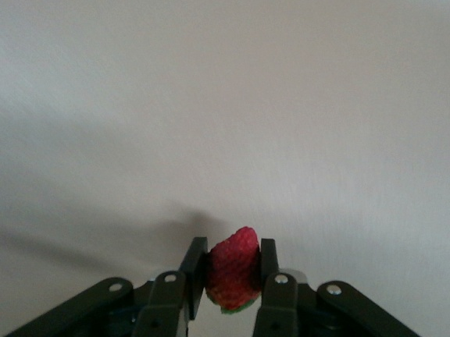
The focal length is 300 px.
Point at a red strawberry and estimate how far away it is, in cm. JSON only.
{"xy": [233, 271], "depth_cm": 13.3}
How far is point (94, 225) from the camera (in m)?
0.175
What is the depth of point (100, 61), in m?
0.181
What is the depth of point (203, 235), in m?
0.189
